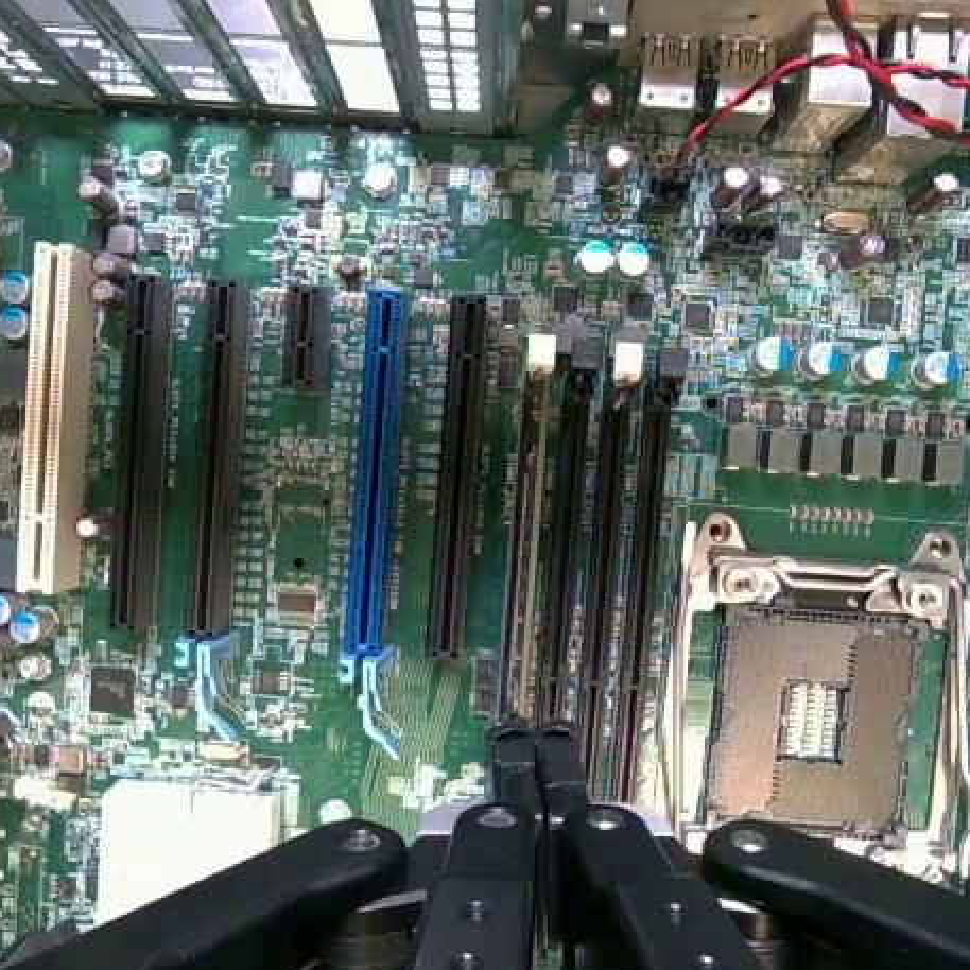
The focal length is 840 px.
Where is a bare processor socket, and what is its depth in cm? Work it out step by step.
Position in the image: (822, 709)
Edge pixels: (714, 691), (968, 691)
Span in pixels = 968 - 714 = 254 px
Actual span ~ 6.3 cm
Distance = focal length * actual span / span in pixels = 840 * 6.3 / 254 = 20.8 cm
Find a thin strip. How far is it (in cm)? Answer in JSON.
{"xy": [529, 497], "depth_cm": 21.2}
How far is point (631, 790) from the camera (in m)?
0.213
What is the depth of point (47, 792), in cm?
22.1
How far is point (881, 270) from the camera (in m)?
0.209
